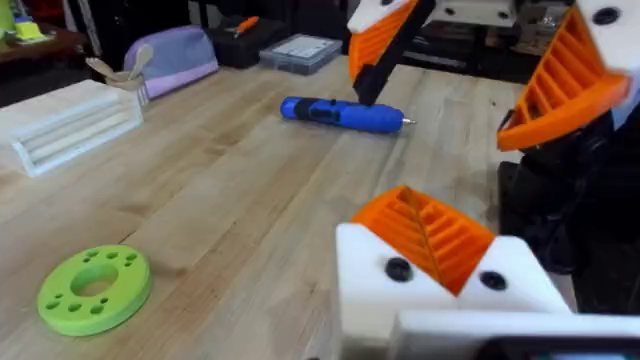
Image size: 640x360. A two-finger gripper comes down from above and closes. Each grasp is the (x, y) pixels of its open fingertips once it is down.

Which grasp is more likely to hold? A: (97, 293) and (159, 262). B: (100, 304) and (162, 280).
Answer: A

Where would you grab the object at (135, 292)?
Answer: [[94, 293], [145, 321]]

